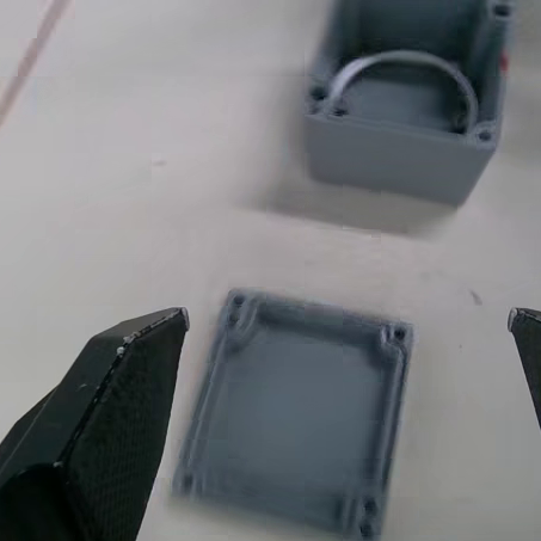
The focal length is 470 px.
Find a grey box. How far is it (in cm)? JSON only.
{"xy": [409, 72], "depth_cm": 20.9}
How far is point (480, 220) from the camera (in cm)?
19.7
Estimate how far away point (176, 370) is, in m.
0.10
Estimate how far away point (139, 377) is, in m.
0.07
